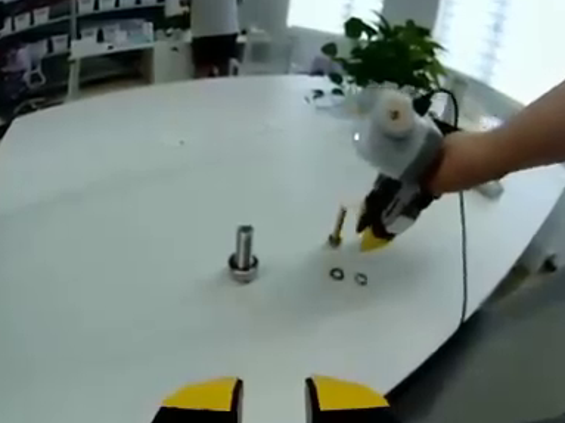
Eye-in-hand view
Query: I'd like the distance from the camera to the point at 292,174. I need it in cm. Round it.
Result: About 56 cm
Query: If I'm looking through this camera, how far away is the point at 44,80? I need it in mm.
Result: About 3070 mm
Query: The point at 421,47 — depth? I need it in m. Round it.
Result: About 0.83 m
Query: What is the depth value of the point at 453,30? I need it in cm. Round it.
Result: About 204 cm
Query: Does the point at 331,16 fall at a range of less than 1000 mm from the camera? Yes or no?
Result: No
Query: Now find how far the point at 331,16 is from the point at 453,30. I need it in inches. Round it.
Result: About 61 in
